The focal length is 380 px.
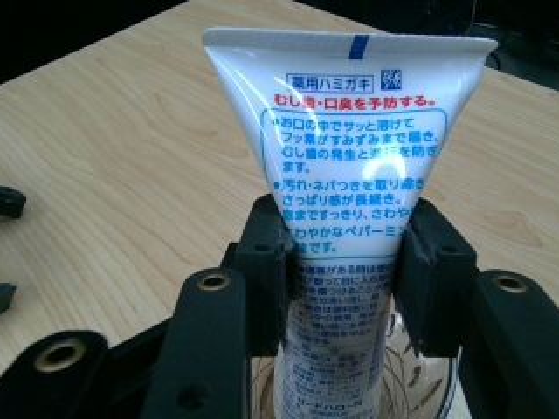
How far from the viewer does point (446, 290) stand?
2.81 inches

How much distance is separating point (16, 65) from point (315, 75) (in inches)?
30.80

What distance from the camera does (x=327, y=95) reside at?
0.264 feet

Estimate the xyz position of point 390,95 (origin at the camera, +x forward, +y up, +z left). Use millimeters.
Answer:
(80, 25, -24)

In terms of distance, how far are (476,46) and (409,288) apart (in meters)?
0.054

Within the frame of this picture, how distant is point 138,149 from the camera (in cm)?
33.2

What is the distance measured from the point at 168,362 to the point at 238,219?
219mm

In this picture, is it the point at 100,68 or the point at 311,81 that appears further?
the point at 100,68

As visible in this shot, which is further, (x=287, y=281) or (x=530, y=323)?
(x=287, y=281)

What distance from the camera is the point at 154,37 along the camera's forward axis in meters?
0.460

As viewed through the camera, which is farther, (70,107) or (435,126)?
(70,107)

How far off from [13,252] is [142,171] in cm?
10.3

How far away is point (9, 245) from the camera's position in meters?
0.282

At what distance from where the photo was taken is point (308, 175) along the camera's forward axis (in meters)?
0.083

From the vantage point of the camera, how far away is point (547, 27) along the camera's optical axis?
49.01 inches

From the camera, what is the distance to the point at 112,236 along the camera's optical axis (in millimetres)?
275

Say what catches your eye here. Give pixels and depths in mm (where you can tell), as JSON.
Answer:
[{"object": "white toothpaste tube", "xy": [350, 138], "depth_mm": 81}, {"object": "clear glass", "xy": [414, 374]}]

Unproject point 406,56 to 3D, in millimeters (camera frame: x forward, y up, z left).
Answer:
(78, 32, -27)
